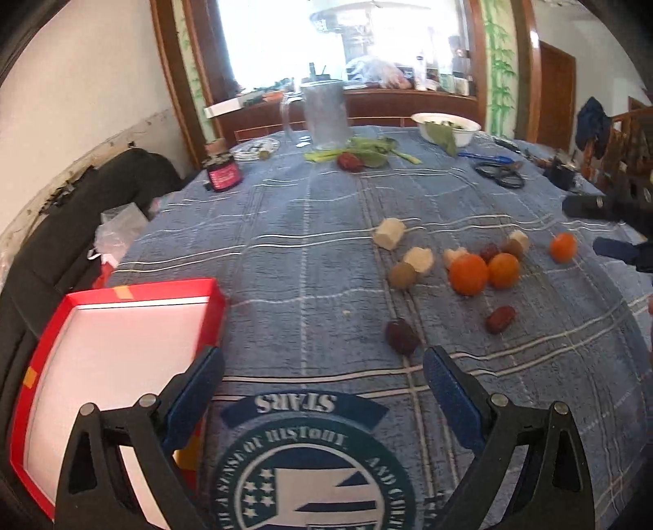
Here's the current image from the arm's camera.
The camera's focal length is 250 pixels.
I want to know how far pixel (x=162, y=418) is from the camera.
The camera is 57 mm from pixel (x=162, y=418).

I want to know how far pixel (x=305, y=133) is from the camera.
The camera is 559 mm from pixel (x=305, y=133).

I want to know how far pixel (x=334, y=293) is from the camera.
The camera is 203 mm from pixel (x=334, y=293).

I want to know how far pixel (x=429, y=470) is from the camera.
The camera is 101 mm from pixel (x=429, y=470).

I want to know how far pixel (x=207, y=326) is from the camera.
The camera is 168 mm from pixel (x=207, y=326).

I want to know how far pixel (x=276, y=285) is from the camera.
The camera is 218 mm from pixel (x=276, y=285).

